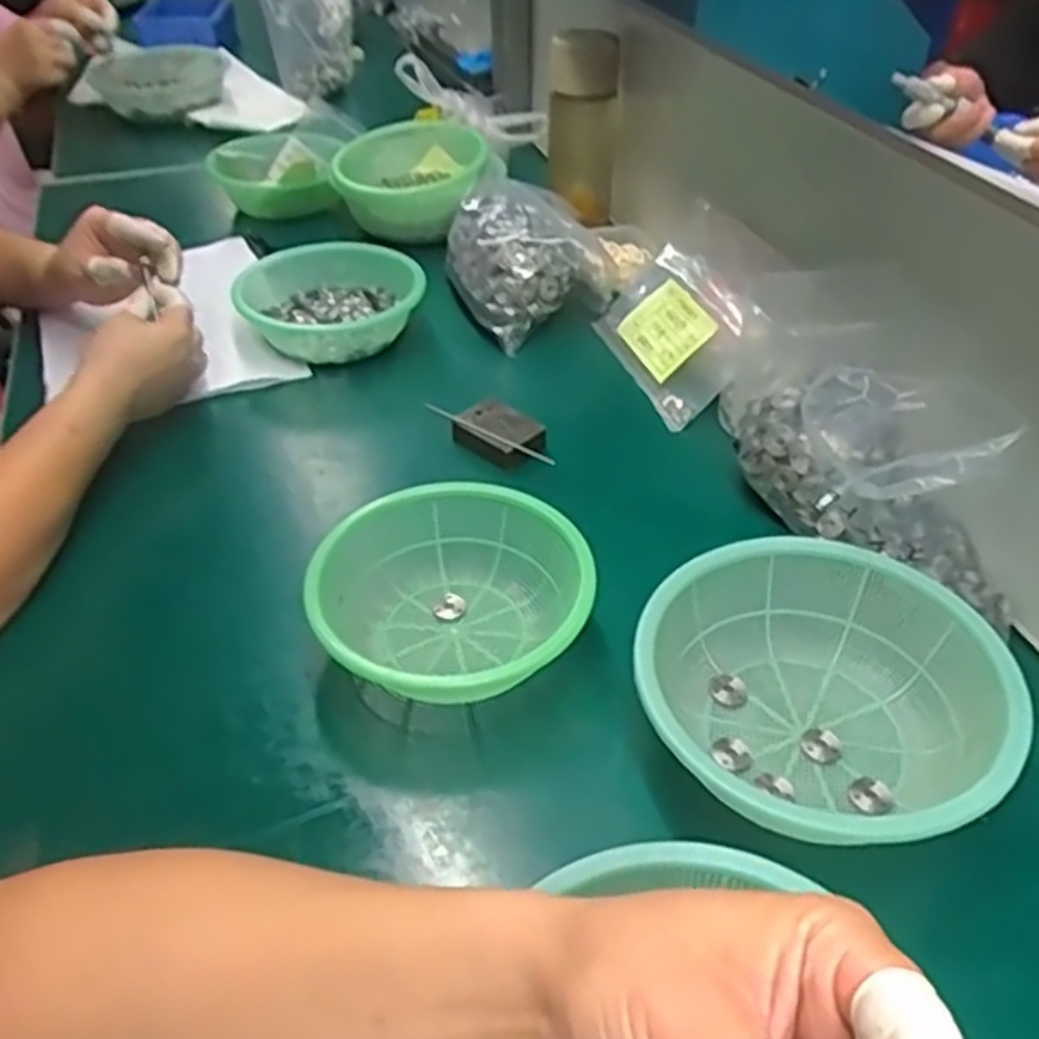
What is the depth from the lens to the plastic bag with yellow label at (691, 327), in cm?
78.3
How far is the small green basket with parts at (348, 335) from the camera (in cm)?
84.1
